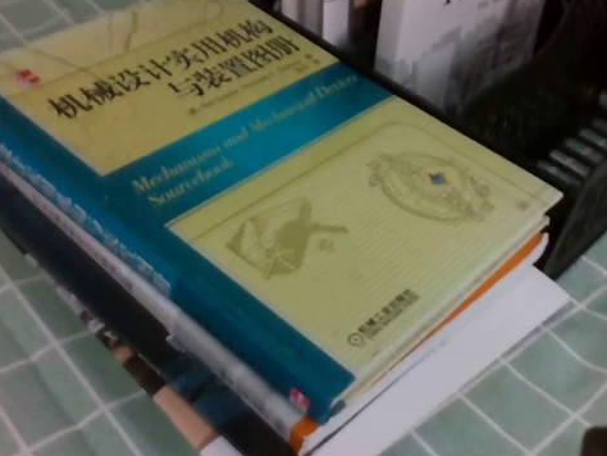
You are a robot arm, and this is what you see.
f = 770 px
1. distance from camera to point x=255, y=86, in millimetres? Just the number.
421
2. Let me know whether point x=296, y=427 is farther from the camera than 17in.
No
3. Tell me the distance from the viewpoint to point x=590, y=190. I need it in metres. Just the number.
0.406
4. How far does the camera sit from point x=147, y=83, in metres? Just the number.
0.413
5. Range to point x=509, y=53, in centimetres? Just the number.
55.4
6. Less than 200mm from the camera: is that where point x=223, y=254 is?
No
